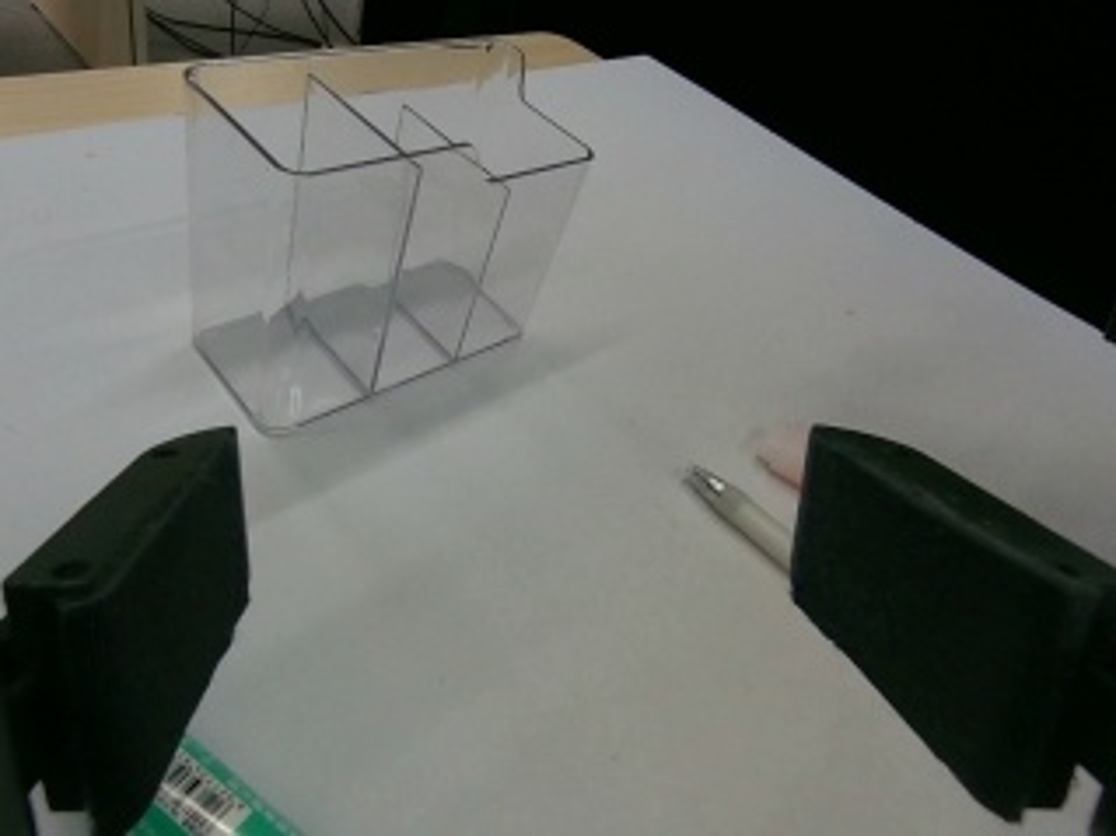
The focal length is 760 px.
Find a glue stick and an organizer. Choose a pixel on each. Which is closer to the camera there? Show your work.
Glue stick: at (218, 802), depth ≈ 15.7 cm
Organizer: at (386, 236), depth ≈ 22.2 cm
Depths: 15.7 < 22.2
Answer: glue stick
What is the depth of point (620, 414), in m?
0.308
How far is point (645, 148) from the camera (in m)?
0.493
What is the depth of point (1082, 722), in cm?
6.5
